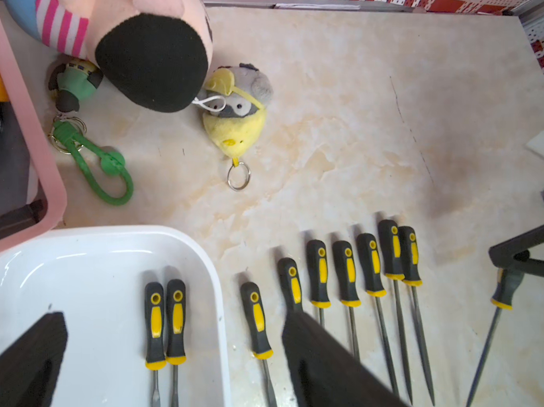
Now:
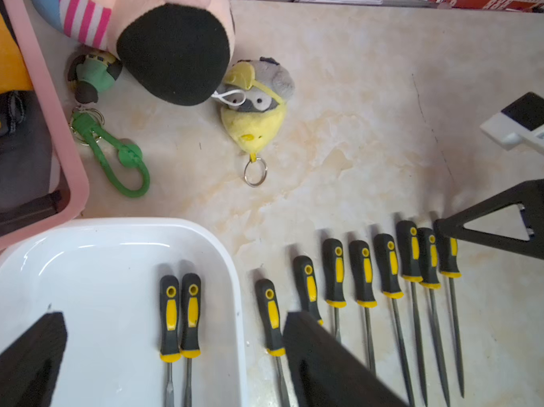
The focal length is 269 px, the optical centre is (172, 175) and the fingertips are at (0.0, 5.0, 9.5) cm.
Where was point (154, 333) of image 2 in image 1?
[140, 342]
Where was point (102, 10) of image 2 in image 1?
[80, 20]
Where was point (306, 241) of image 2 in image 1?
[290, 243]
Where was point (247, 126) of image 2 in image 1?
[228, 131]
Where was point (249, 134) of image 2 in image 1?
[231, 139]
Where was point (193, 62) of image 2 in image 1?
[170, 70]
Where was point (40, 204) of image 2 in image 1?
[19, 215]
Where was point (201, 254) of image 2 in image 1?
[185, 260]
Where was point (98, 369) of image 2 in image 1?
[84, 381]
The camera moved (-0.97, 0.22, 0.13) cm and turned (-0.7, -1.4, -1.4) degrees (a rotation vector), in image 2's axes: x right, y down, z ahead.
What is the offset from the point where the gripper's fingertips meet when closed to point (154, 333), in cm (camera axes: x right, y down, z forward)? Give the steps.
In image 1: (140, 342)
Lens distortion: small
Without the rotation = (140, 342) rotated by (0.7, 1.4, 1.4) degrees = (143, 336)
Parallax in x = 143 - 154 = -11 px
Pixels from centre = 143 - 172 = -29 px
Depth = (focal length × move right - pixels from centre × move ahead) / parallax = (269 × (-0.97) - (-29) × 0.13) / (-11) = (-260.93 - (-3.77)) / (-11) = -257.16 / (-11) = 23.4 cm
Right of the camera ≈ -1.6 cm
Down from the camera ≈ 13.0 cm
Offset = (right, down, depth) - fingertips = (-1.6, 13.0, 23.4) - (0.0, 5.0, 9.5) = (-1.6, 8.0, 13.9) cm
Would the fingertips close on that exact spot? no
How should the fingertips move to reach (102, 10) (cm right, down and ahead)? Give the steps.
In image 1: (80, 20)
Lens distortion: small
Without the rotation = (80, 20) rotated by (0.7, 1.4, 1.4) degrees = (90, 15)
Parallax in x = 90 - 102 = -12 px
Pixels from centre = 90 - 172 = -82 px
Depth = (focal length × move right - pixels from centre × move ahead) / parallax = (269 × (-0.97) - (-82) × 0.13) / (-12) = (-260.93 - (-10.66)) / (-12) = -250.27 / (-12) = 20.9 cm
Right of the camera ≈ -5.4 cm
Down from the camera ≈ -12.1 cm
Offset = (right, down, depth) - fingertips = (-5.4, -12.1, 20.9) - (0.0, 5.0, 9.5) = (-5.4, -17.1, 11.4) cm
Would the fingertips close on that exact spot? no
